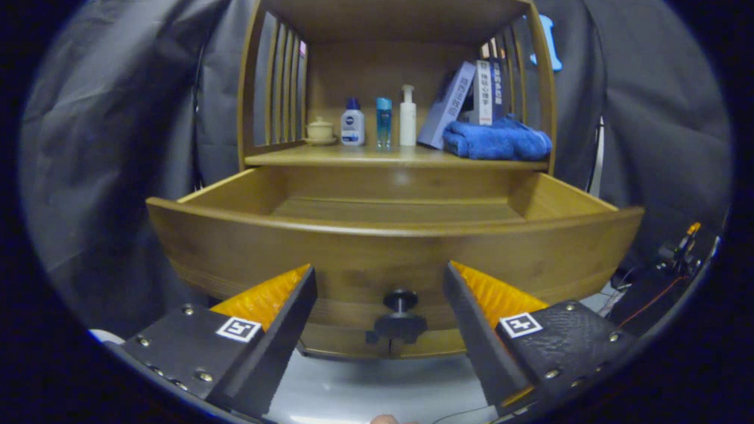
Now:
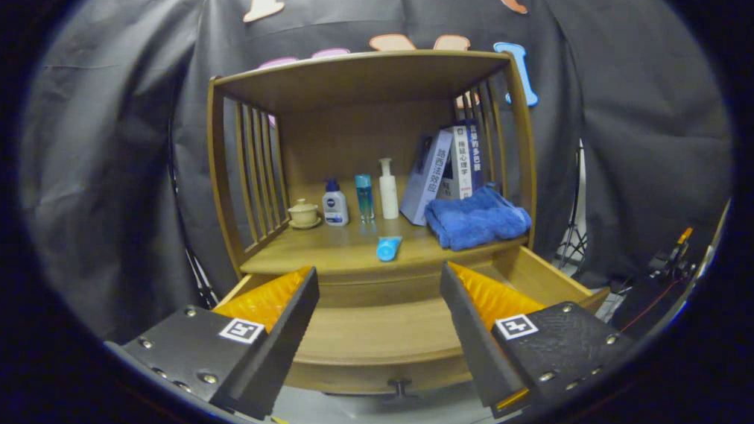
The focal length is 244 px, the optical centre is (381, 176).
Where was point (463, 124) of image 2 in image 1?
[487, 60]
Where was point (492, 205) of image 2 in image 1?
[513, 127]
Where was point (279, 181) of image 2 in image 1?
[300, 101]
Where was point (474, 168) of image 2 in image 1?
[496, 101]
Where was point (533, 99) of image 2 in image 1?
[557, 65]
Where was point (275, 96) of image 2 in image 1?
[311, 20]
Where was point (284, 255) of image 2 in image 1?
[294, 155]
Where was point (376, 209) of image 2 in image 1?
[394, 134]
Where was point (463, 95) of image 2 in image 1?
[488, 42]
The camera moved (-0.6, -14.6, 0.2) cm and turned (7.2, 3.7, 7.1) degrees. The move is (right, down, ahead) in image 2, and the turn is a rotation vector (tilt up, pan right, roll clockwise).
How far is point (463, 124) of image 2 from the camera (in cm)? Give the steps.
Match in image 1: (487, 60)
Lens distortion: too large to triangulate
Depth by eye ~ 55.4 cm
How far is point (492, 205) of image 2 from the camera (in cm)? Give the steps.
Match in image 1: (513, 127)
Lens distortion: too large to triangulate
Depth by eye ~ 45.6 cm
